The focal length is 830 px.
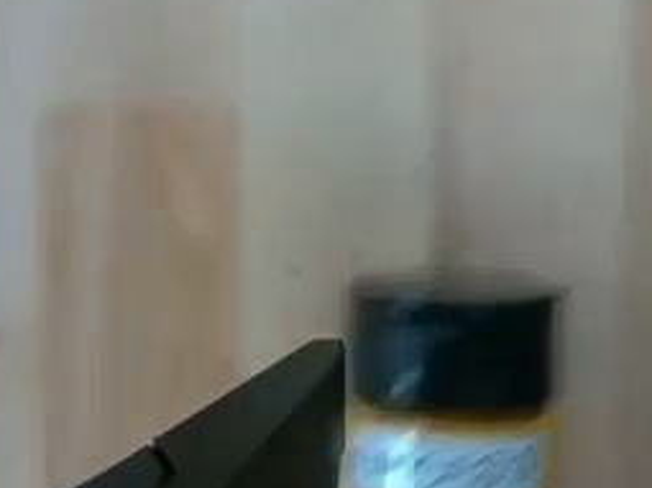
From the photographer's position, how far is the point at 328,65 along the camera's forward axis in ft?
0.62

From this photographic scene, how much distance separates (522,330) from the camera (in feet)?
0.51

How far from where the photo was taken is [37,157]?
192 mm

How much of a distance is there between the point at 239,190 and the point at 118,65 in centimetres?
3.7

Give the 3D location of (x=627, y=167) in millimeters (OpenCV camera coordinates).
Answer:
(73, -19, 192)

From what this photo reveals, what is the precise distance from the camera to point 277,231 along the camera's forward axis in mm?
193

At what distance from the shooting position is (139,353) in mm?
194

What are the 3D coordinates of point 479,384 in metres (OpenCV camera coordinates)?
(0.029, 0.026, 0.152)

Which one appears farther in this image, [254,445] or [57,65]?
[57,65]

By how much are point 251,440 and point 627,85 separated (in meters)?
0.15

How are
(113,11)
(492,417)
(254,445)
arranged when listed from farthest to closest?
(113,11) → (492,417) → (254,445)

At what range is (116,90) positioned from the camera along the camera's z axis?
0.19m

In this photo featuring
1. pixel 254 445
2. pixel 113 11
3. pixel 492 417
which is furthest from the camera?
pixel 113 11

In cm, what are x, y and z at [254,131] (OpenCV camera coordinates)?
(-1.5, -2.5, 19.1)

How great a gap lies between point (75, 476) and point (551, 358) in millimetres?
109

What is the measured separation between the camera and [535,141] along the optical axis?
0.629 ft

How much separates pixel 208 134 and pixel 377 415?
0.07 metres

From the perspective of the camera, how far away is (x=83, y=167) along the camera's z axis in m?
0.19

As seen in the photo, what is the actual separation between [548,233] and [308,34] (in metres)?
0.07

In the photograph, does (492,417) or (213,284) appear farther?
(213,284)

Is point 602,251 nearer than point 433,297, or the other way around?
point 433,297

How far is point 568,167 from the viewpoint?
0.19 metres

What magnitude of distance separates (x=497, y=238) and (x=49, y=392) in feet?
0.35
